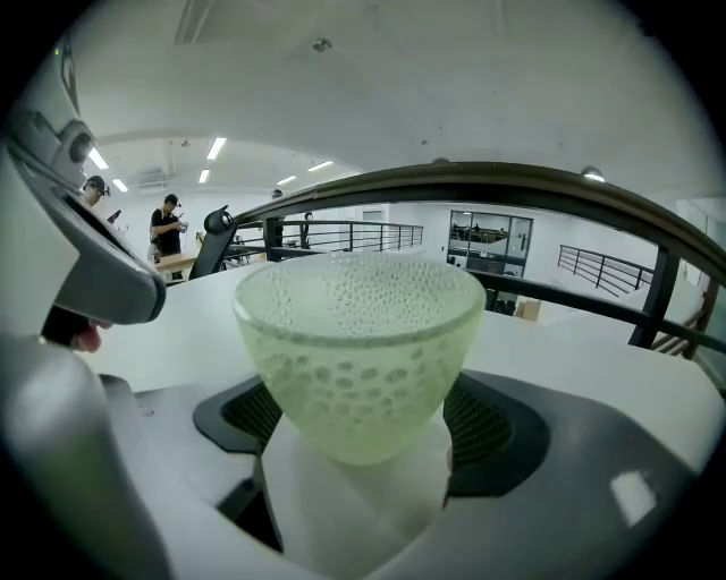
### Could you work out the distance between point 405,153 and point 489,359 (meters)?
Straight line: 4.822 m.

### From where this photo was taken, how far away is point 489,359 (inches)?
The depth is 6.0 in.

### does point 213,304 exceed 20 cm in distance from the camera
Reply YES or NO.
YES

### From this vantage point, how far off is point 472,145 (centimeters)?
Maybe 305.6 cm.

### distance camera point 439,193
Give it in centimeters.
That's 30.8 cm.

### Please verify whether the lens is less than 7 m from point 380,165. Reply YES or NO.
YES

